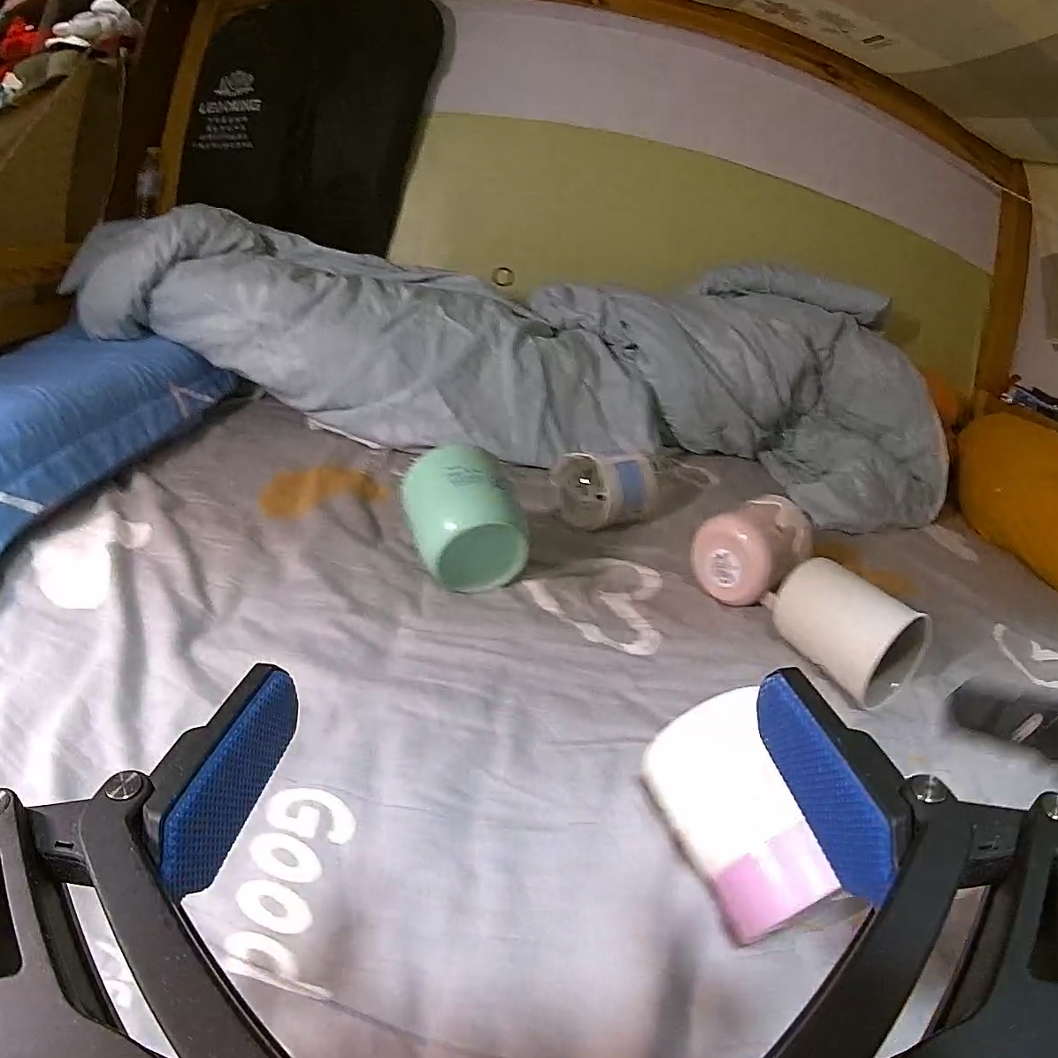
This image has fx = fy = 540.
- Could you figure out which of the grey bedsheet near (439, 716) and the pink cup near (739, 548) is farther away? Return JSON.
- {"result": "pink cup"}
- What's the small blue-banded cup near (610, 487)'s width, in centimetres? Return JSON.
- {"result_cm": 7.3}
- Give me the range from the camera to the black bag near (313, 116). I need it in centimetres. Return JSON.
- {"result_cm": 79.0}
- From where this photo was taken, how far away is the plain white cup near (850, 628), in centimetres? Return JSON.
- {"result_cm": 32.6}
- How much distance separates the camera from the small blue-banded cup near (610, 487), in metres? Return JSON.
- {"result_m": 0.526}
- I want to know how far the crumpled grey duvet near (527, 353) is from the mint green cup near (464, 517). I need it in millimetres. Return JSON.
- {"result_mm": 347}
